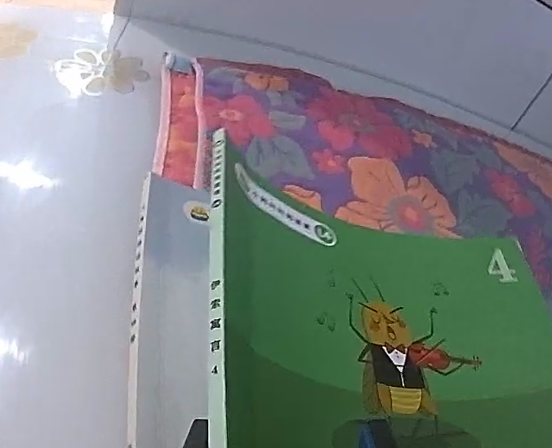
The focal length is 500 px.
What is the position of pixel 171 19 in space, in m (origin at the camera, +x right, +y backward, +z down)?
(-0.107, -0.482, -0.213)

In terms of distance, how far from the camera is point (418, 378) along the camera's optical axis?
0.164 metres

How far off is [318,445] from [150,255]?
0.088m

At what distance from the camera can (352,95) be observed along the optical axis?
0.475 meters

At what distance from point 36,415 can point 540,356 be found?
8.48 inches

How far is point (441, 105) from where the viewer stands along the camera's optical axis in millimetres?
554

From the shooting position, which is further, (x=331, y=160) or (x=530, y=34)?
(x=530, y=34)

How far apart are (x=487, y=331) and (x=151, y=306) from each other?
0.130 metres

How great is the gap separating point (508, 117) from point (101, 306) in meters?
0.554

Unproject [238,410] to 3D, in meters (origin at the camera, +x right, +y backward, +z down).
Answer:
(-0.009, -0.114, 0.045)

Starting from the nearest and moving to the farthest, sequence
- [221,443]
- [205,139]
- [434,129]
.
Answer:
[221,443] < [205,139] < [434,129]

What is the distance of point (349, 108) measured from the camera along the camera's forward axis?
1.448 feet

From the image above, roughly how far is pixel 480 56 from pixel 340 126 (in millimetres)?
254

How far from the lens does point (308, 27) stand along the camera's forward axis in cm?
49.9

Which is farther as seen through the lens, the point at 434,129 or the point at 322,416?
the point at 434,129

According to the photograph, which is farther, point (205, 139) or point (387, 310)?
point (205, 139)

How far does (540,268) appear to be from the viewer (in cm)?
38.1

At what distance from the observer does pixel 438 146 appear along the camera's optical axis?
44.8 centimetres

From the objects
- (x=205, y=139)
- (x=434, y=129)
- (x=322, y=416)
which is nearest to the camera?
(x=322, y=416)

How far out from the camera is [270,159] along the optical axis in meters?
0.343

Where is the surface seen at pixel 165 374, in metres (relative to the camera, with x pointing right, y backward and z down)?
(-0.034, -0.147, 0.045)

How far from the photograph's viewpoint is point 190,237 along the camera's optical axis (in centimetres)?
18.5

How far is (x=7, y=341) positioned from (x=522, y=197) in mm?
445
